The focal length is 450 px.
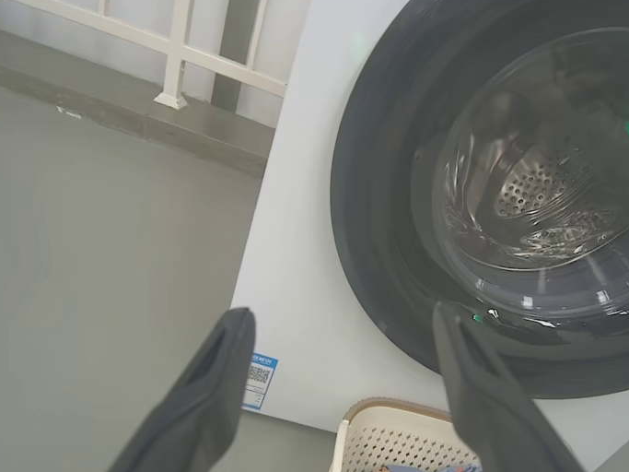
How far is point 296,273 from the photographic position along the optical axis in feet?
1.615

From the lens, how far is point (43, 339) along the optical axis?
646 mm

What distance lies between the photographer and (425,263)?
0.463 metres

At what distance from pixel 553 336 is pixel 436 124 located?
26.9cm

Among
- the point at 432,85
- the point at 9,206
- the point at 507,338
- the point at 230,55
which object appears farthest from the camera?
the point at 230,55

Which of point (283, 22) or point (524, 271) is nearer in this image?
point (524, 271)

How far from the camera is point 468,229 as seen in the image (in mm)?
478

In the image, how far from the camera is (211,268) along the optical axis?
2.866ft

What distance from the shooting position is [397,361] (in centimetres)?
54.6

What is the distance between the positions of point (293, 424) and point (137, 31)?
0.943 m

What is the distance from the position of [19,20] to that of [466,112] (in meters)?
1.240

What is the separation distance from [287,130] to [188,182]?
0.712 metres

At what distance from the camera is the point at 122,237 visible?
2.866 ft

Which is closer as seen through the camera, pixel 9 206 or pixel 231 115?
pixel 9 206

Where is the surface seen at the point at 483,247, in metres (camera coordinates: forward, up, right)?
(0.488, -0.013, 0.185)

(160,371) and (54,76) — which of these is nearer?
(160,371)

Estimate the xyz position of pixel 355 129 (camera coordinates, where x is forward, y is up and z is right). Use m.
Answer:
(0.377, 0.089, 0.034)

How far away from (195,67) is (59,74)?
334 mm

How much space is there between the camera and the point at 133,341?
0.689 m

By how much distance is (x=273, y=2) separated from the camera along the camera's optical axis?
100.9 cm

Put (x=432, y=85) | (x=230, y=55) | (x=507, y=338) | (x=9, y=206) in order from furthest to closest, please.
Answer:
(x=230, y=55) → (x=9, y=206) → (x=507, y=338) → (x=432, y=85)

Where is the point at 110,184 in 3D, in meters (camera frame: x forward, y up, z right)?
(0.982, 0.107, -0.424)

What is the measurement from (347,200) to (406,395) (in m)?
0.300
